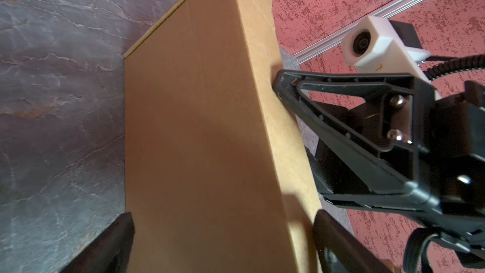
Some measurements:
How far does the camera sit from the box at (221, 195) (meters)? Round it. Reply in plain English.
Seen from the camera, the box at (221, 195) lies at a depth of 0.11 m.
